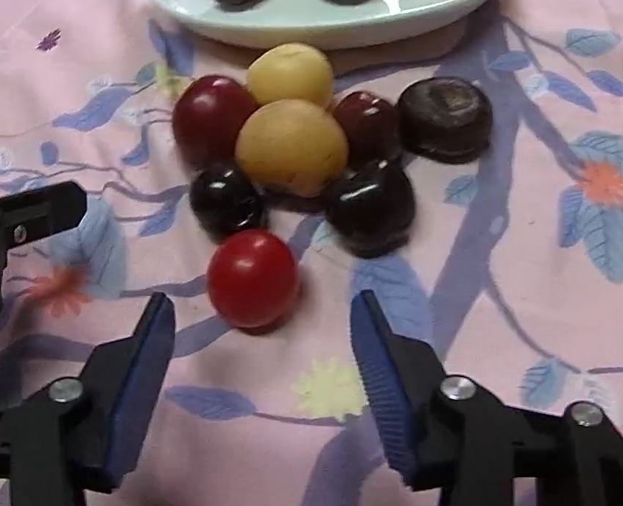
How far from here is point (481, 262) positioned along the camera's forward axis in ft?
0.525

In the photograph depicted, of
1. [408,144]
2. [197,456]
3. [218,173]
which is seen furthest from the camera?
[408,144]

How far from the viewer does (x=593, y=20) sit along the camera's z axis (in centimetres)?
21.8

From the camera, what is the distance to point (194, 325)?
157 mm

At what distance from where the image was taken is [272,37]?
204mm

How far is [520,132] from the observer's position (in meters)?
0.188

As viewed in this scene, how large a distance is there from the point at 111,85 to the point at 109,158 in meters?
0.069

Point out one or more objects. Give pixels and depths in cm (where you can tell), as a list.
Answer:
- small red fruit [254, 277]: 13.8 cm
- white oval plate [196, 15]

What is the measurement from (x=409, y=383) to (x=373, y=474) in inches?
1.74

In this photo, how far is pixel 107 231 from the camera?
181 mm

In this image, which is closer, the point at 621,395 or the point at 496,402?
the point at 496,402

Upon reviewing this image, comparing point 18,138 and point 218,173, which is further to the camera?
point 18,138

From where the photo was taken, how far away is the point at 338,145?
0.161 m

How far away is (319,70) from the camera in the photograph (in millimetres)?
186

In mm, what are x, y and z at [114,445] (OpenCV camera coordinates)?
(-33, 35, 68)

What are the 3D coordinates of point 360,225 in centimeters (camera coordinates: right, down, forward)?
(1.7, -1.0, 15.7)

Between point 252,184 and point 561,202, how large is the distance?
12.5cm

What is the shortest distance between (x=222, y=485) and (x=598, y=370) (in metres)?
0.123
